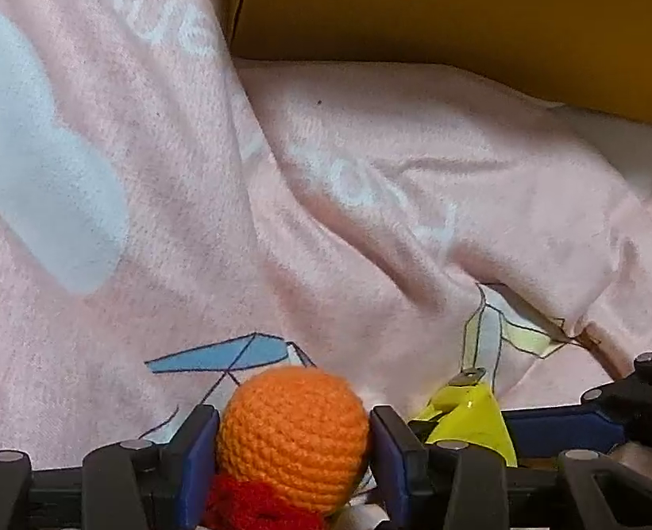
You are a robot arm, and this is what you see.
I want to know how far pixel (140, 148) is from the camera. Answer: Looks like 0.141 m.
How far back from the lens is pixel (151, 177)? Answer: Around 0.142 m.
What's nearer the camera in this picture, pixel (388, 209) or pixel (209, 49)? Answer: Pixel (209, 49), it seems.
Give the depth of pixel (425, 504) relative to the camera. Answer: Its depth is about 0.100 m.
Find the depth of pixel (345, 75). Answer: It's 0.206 m away.
